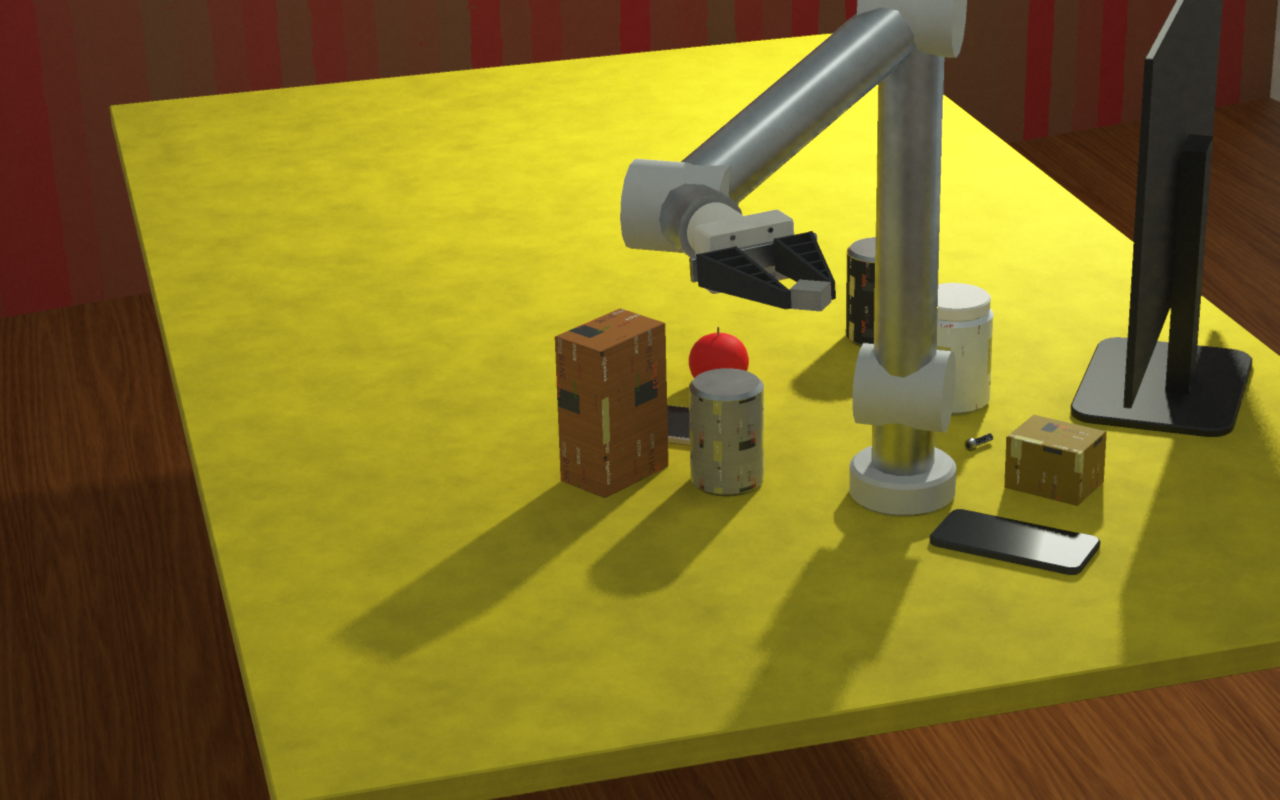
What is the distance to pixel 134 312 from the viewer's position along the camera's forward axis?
17.636ft

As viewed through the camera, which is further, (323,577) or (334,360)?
(334,360)

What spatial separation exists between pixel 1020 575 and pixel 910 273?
300 mm

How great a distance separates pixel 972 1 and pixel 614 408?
3.854 meters

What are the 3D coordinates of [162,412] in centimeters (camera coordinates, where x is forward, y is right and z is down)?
(489.3, -94.2, 2.5)

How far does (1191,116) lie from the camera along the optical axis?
8.531 feet

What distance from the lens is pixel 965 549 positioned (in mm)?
2342

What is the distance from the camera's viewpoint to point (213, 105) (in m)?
3.687

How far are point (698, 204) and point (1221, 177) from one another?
13.566ft

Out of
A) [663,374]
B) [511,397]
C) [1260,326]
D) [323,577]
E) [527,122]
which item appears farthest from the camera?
[1260,326]

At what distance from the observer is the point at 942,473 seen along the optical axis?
7.947 feet

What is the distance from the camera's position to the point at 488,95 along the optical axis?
3.699 meters

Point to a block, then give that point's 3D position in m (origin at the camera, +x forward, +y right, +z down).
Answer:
[810, 295], at (1.938, 0.133, -0.082)

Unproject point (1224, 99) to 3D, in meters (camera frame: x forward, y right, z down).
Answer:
(6.501, 1.532, -0.788)

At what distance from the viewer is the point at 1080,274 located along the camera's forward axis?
9.794 feet

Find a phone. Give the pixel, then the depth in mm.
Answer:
(1015,541), 2346 mm

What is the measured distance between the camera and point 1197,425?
8.420 ft

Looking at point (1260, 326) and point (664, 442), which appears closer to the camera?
point (664, 442)

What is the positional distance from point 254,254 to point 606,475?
836 mm
